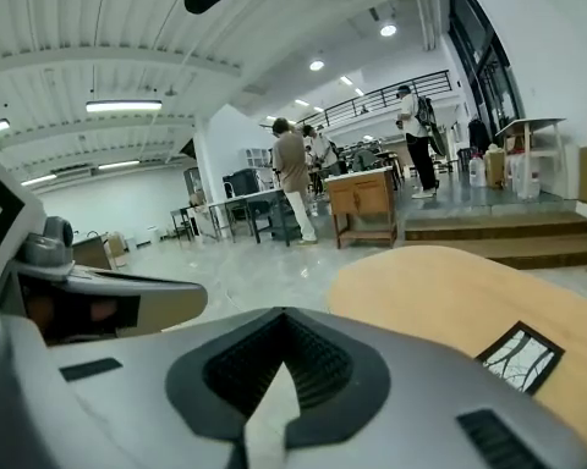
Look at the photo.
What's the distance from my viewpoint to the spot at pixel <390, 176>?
Roughly 1.62 metres

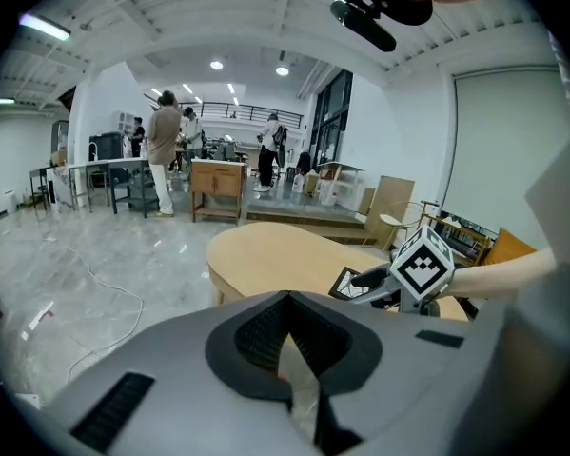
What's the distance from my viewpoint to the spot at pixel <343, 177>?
Roughly 3.07 metres

